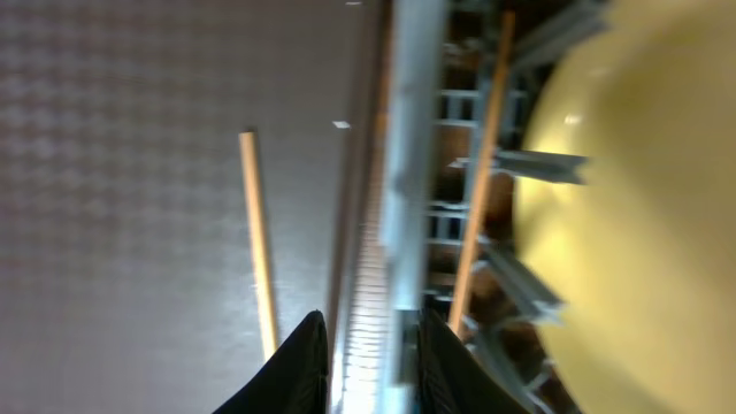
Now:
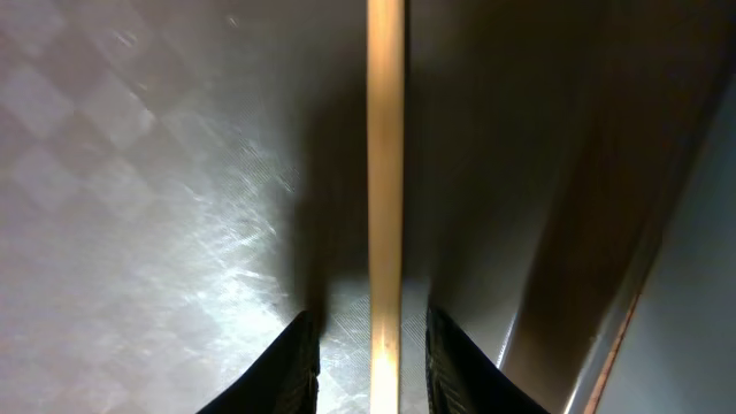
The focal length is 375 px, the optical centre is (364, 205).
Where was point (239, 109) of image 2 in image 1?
[216, 267]
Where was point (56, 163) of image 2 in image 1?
[153, 286]
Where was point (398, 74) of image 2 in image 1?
[267, 255]
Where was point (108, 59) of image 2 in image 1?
[173, 252]
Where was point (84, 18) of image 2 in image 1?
[166, 240]
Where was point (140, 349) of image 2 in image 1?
[179, 358]
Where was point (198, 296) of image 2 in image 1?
[202, 335]
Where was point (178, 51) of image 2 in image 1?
[196, 249]
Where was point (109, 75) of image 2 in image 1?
[173, 257]
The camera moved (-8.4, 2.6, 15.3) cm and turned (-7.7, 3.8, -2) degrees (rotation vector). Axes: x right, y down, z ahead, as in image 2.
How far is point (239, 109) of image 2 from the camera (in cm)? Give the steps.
Same point in image 1: (216, 267)
Lens distortion: small
Corrected for the turn = (216, 267) rotated by (7.7, -3.8, 2) degrees = (187, 211)
Shift in y = 211 - 109 = 102 px
Pixels from centre = 211 - 205 = 6 px
Depth = (focal length * move down - pixels from centre * move ahead) / shift = (375 * 2.6 - 6 * 15.3) / 102 = (975 - 91.8) / 102 = 883.2 / 102 = 8.7 cm
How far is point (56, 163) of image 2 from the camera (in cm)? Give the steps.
Same point in image 1: (153, 286)
Lens distortion: small
Corrected for the turn = (153, 286) rotated by (7.7, -3.8, 2) degrees = (121, 229)
Shift in y = 229 - 163 = 66 px
Pixels from centre = 229 - 205 = 24 px
Depth = (focal length * move down - pixels from centre * move ahead) / shift = (375 * 2.6 - 24 * 15.3) / 66 = (975 - 367.2) / 66 = 607.8 / 66 = 9.2 cm
